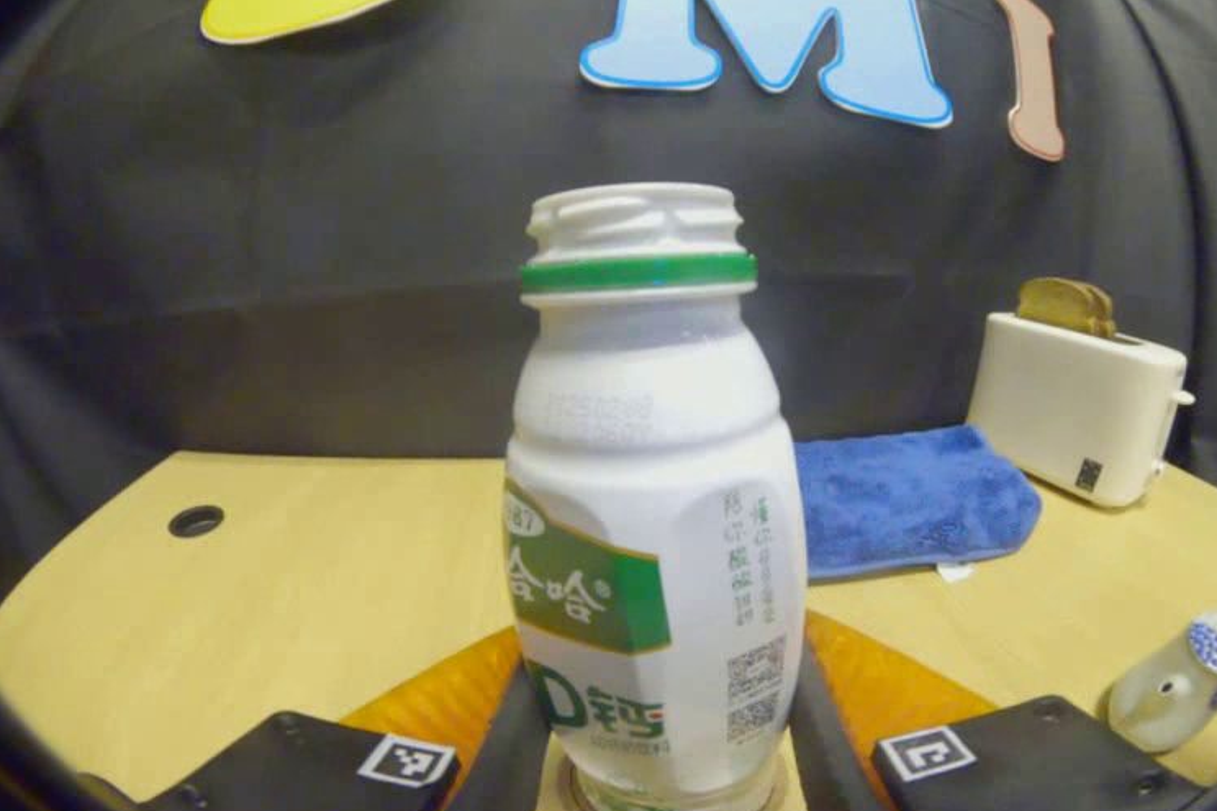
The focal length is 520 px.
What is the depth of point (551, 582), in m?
0.081
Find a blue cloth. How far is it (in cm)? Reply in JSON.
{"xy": [911, 497], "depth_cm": 32.8}
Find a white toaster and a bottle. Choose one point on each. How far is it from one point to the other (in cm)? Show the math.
White toaster: at (1080, 395), depth ≈ 37.1 cm
Bottle: at (657, 526), depth ≈ 7.2 cm
Difference across the image ≈ 39.7 cm
Depth difference = 37.1 - 7.2 = 29.9 cm
Distance = √(difference across the image² + depth difference²) = √(39.7² + 29.9²) = 49.7 cm
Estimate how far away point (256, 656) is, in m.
0.179
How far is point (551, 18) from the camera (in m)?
0.326
